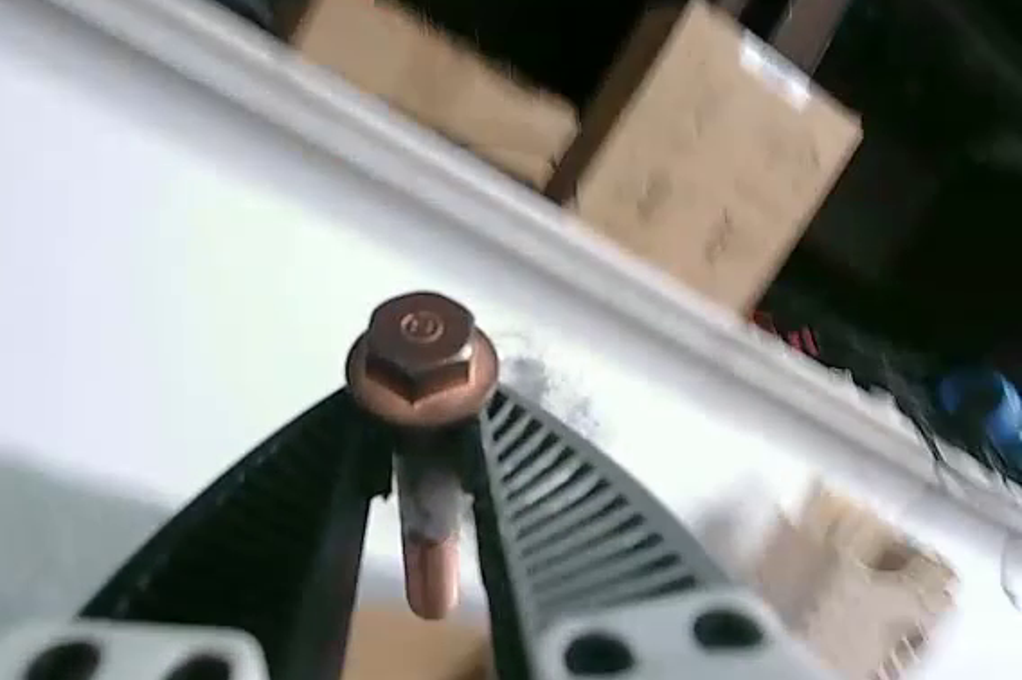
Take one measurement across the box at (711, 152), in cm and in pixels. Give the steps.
Physical span ≈ 19.8 cm
Endpoints: (603, 84), (811, 216)
Span in pixels = √((811 - 603)² + (216 - 84)²) = 246 px
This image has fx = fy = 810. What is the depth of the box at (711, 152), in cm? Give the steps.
Depth = focal length · physical span / span in pixels = 810 · 19.8 / 246 = 65.2 cm
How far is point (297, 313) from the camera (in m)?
0.479
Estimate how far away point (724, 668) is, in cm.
6.9
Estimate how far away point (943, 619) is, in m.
0.584
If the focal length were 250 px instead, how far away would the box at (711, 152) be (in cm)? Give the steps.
Depth = focal length · physical span / span in pixels = 250 · 19.8 / 246 = 20.1 cm
